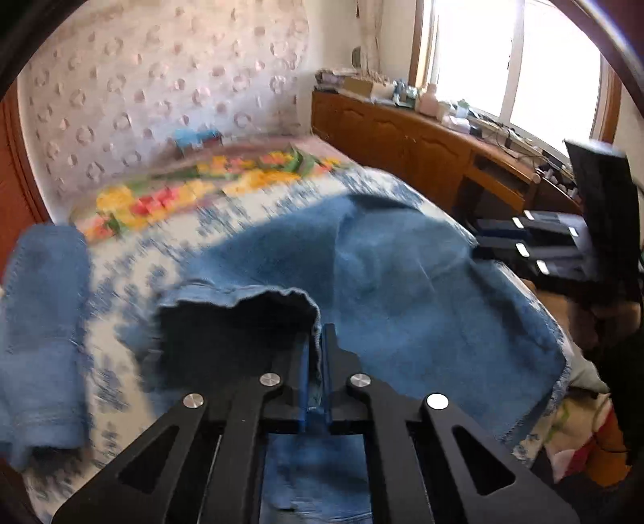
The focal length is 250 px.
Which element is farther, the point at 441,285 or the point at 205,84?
the point at 205,84

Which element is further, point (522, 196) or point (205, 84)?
point (205, 84)

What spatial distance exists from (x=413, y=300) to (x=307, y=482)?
16.0cm

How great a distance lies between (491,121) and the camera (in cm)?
111.2

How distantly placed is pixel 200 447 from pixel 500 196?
138.8cm

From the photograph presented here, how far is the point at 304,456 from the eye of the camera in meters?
0.113

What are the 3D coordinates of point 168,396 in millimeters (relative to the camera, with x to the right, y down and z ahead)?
(-109, 94, 142)

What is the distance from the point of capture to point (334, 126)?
1792 mm

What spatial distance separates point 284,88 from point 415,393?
88.22 inches

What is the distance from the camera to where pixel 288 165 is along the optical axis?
3.663 feet

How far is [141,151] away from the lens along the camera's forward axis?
143.1 centimetres

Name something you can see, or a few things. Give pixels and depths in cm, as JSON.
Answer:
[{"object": "jeans", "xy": [382, 282], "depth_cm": 20.9}]

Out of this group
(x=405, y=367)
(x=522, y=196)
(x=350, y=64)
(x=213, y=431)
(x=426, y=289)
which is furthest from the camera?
(x=350, y=64)

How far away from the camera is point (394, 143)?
4.657 feet

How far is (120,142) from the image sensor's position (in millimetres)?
1275

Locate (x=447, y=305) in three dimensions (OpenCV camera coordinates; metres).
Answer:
(0.115, 0.033, 0.196)

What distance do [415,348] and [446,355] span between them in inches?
1.10

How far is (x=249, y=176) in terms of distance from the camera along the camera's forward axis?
3.388ft
